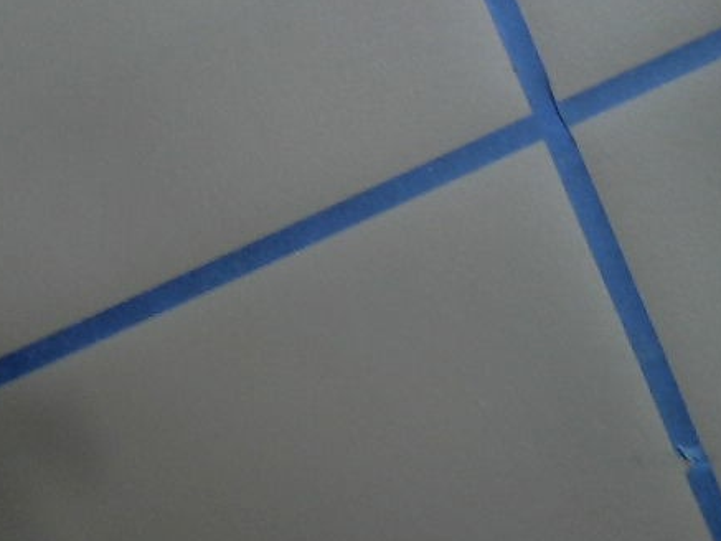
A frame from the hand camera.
The surface at (22, 78) has a depth from the camera of 27.4 cm.
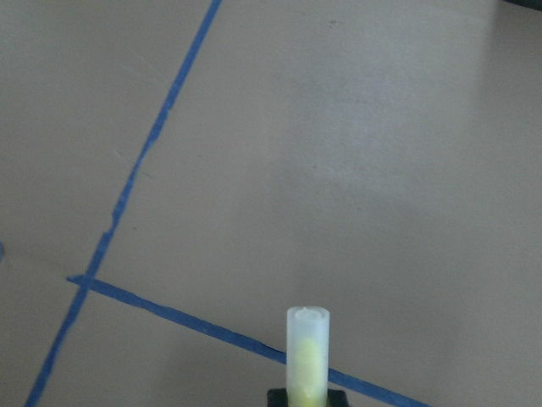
The surface at (288, 124) has a depth from the camera of 37.8 cm.
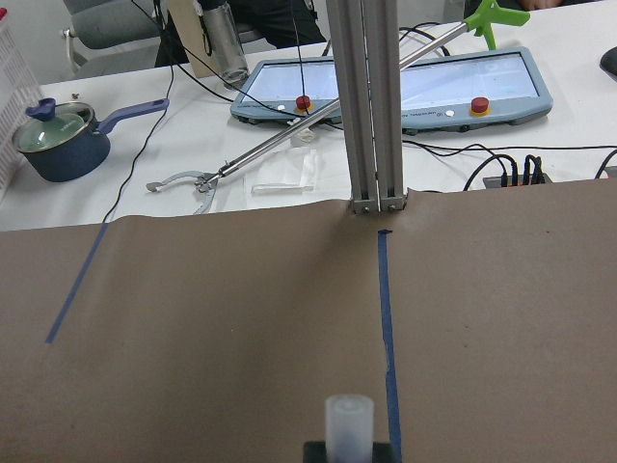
The surface at (172, 340) has a depth from the camera of 49.8 cm.
